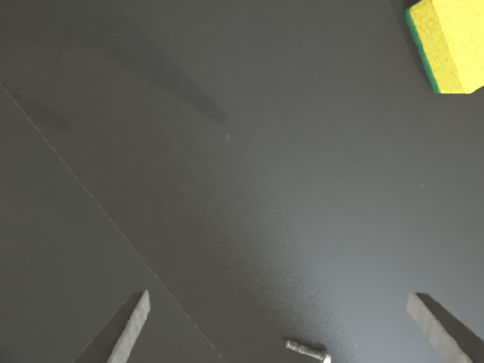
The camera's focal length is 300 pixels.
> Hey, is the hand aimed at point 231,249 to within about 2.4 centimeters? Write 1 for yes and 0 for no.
0
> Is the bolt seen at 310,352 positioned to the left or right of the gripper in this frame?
From what I can see, right.
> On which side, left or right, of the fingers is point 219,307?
Pretty sure it's left.
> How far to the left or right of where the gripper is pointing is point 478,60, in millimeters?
131 millimeters to the right, roughly.
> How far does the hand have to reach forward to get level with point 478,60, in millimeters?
103 millimeters along the approach axis.
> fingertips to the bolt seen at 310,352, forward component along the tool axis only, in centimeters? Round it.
Close to 13 centimeters.
